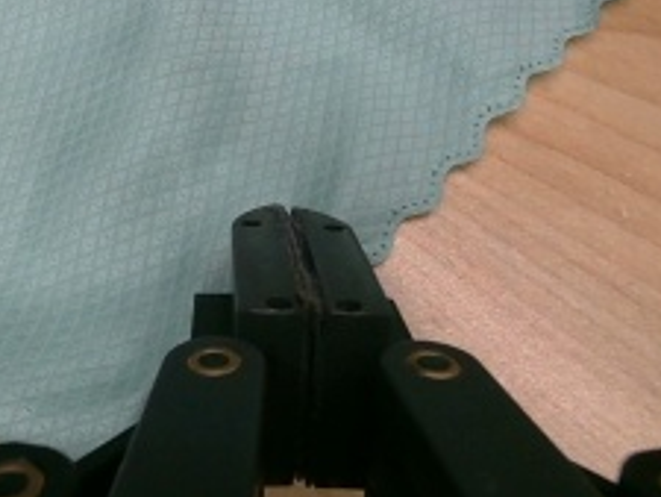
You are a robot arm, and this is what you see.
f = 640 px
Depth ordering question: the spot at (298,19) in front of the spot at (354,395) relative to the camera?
no
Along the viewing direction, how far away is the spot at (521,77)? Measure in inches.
5.4 in
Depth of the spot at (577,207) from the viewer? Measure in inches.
5.1 in
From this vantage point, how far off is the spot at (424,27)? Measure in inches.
5.4 in
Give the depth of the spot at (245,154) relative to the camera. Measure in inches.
4.8 in
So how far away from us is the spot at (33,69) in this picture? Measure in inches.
4.7 in
